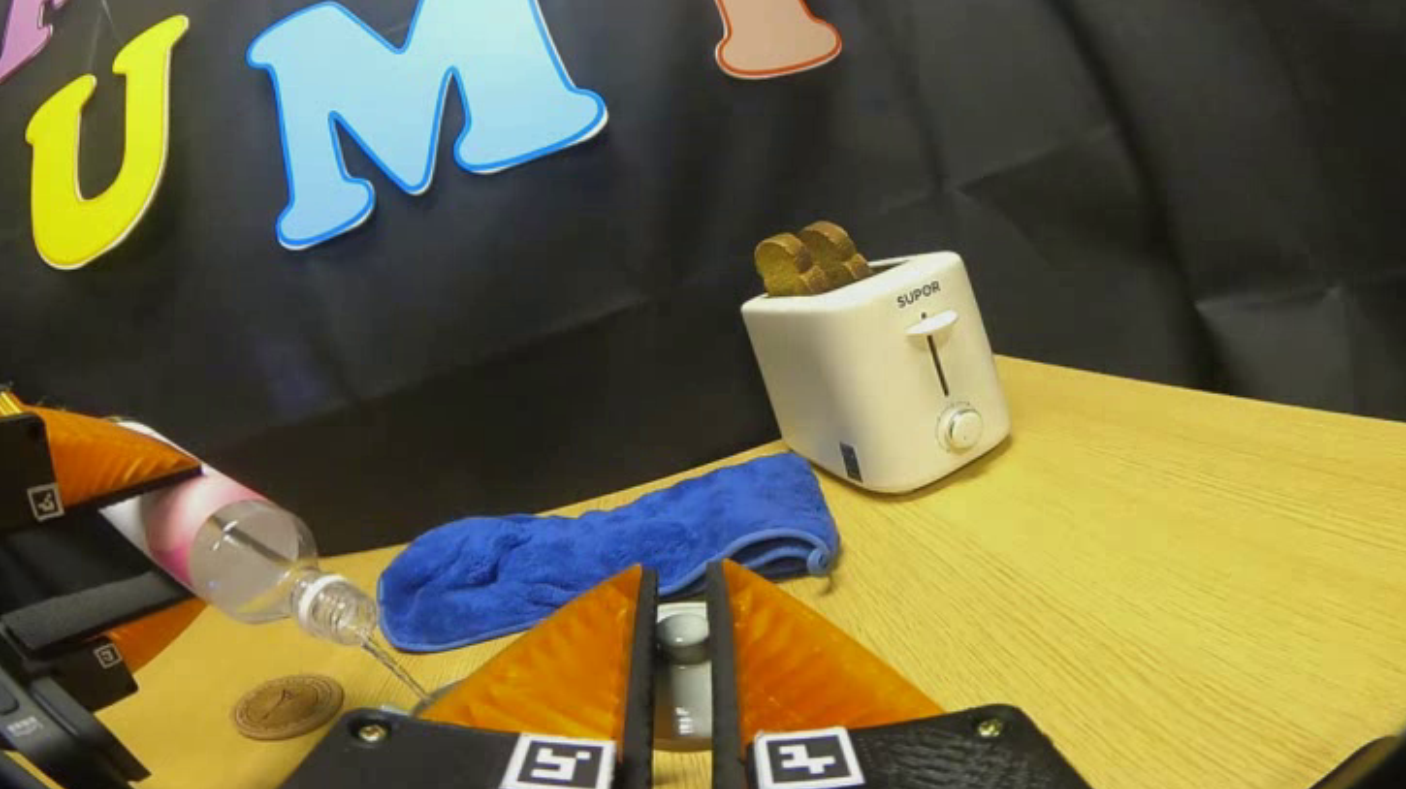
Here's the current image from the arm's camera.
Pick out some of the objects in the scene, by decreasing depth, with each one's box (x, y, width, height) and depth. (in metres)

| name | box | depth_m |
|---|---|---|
| blue towel | [378, 452, 462, 199] | 0.374 |
| white toaster | [741, 252, 269, 240] | 0.365 |
| brown round coaster | [233, 675, 110, 66] | 0.237 |

